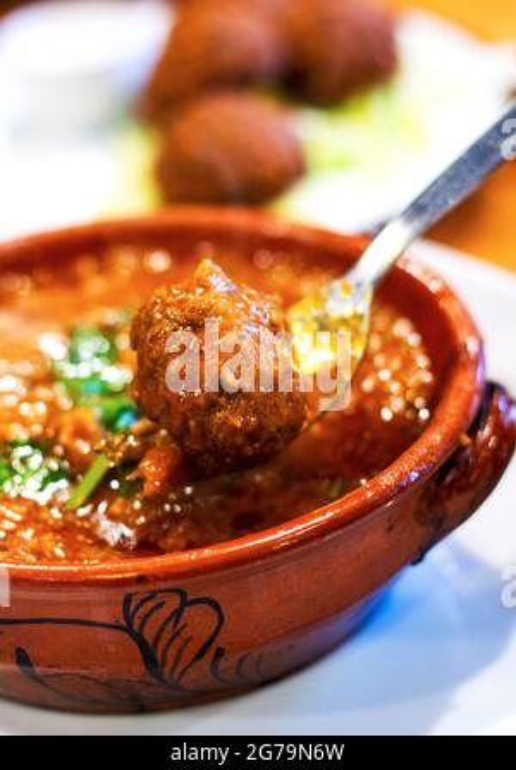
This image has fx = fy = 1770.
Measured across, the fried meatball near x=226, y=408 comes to 3.4cm.
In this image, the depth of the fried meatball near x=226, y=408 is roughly 36.7cm.
